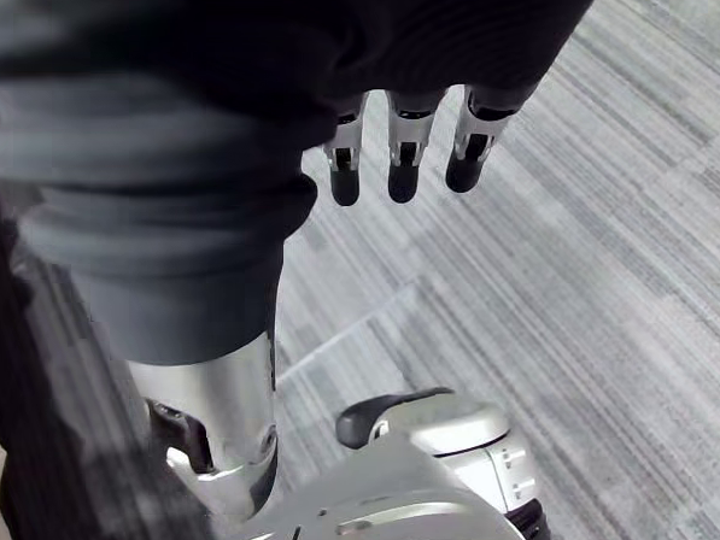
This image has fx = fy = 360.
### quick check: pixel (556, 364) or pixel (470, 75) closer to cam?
pixel (470, 75)

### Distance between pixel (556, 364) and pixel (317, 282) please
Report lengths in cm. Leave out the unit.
39.3

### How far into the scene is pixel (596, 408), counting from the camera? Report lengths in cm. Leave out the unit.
51.6

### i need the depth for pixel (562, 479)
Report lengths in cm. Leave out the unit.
49.3

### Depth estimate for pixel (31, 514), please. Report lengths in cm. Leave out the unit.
56.1

